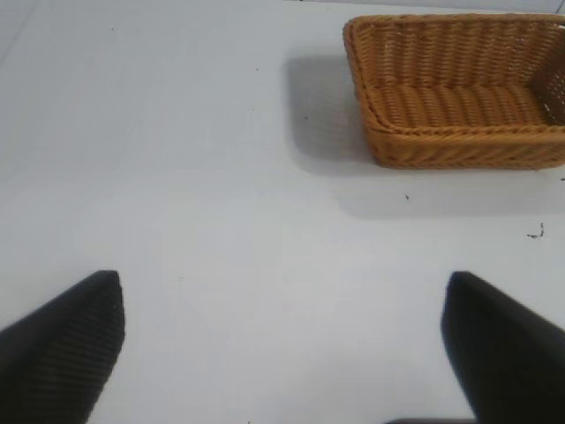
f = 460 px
When you look at this photo, can you tell me which of the two, pixel 499,275 or pixel 107,109, is positioned farther away from the camera that took it? pixel 107,109
Please compare pixel 233,359 and pixel 295,83 and say which is nearer to the camera. pixel 233,359
Camera distance of pixel 149,224? Answer in centimeters. Leave out the unit. 40.5
How far is pixel 206,59 from me, looking through this camera? Answer in centimeters. Leave out the unit. 54.5
